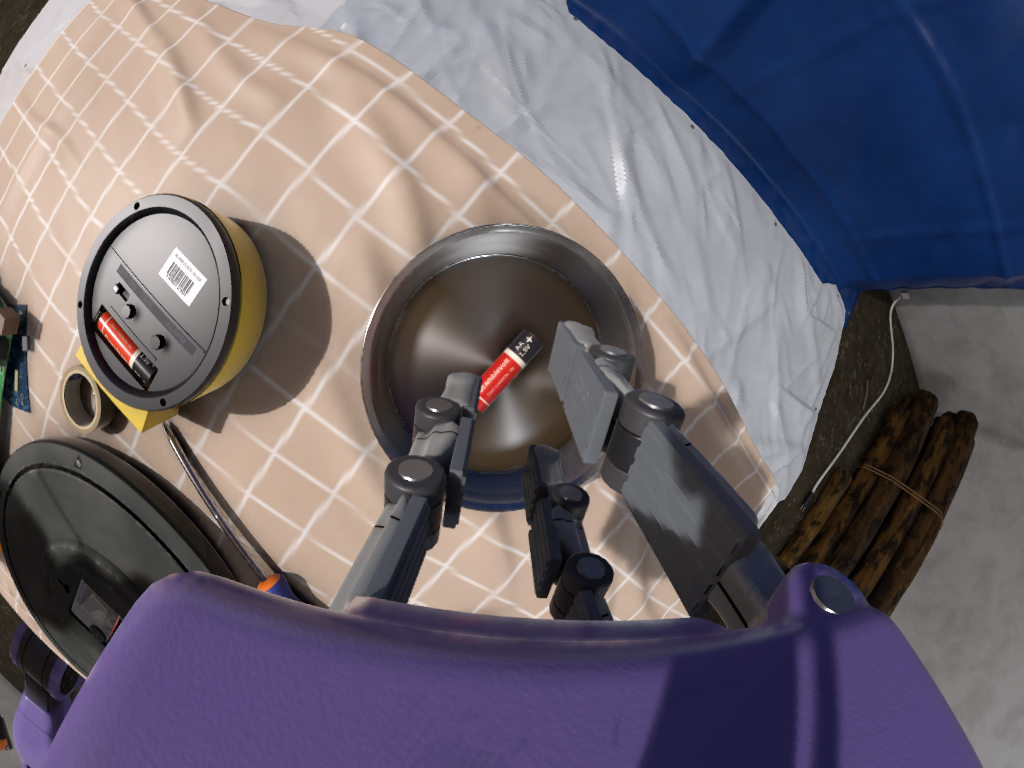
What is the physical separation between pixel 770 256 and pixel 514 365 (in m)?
0.92

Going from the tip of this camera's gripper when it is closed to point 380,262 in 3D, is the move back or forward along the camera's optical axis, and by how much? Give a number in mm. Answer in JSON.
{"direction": "forward", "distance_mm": 69}

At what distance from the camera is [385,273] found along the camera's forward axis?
21.7 centimetres

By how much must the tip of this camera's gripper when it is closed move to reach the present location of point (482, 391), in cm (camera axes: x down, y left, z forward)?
(-1.2, 1.5, 6.9)

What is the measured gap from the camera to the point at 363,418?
228mm

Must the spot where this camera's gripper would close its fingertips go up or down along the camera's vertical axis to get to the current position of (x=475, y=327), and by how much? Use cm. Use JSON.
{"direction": "up", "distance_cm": 4.7}

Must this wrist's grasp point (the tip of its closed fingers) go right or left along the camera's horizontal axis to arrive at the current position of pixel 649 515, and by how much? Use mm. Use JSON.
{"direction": "right", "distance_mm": 28}

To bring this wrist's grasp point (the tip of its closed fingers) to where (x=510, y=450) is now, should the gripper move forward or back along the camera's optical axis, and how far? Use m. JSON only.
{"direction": "forward", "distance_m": 0.095}

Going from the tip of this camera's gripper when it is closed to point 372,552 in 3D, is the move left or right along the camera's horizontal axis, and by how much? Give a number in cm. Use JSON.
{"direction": "left", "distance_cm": 2.5}

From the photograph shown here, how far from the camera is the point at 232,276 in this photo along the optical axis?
153 mm

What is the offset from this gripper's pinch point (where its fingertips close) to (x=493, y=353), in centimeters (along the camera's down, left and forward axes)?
(-3.3, 1.0, 8.3)

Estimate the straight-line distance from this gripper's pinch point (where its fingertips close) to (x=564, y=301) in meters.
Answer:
0.11

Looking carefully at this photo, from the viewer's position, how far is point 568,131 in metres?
0.66

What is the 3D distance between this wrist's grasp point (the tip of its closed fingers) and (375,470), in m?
0.12

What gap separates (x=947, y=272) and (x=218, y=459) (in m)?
1.35

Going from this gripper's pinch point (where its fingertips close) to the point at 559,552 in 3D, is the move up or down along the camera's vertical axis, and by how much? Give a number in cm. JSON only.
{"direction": "down", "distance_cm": 3.5}

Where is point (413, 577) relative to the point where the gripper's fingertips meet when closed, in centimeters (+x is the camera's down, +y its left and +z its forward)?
(2.8, 2.1, -6.3)

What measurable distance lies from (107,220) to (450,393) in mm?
270

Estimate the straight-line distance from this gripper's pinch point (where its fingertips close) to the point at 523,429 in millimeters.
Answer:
96

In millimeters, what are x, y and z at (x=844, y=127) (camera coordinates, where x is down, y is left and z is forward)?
(-522, -676, 521)
